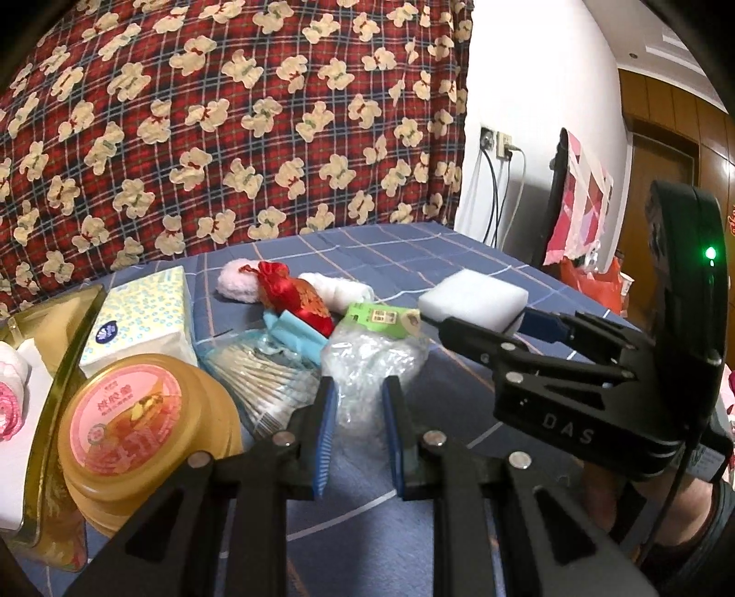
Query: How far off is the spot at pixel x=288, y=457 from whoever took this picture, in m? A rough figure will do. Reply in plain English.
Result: Somewhere near 0.07 m.
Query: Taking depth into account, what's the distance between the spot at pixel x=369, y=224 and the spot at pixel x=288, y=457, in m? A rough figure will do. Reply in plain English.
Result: Best guess: 0.59 m.
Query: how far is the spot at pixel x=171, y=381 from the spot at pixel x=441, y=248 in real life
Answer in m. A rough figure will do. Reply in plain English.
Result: Close to 0.48 m.
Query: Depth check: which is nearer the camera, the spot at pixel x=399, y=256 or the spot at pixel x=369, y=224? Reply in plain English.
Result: The spot at pixel x=399, y=256 is closest.
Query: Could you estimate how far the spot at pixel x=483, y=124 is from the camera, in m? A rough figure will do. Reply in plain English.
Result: About 0.63 m from the camera.
